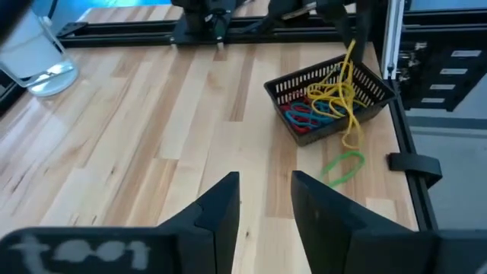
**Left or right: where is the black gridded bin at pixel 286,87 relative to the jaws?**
Right

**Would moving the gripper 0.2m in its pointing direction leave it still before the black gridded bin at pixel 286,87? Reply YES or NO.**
YES

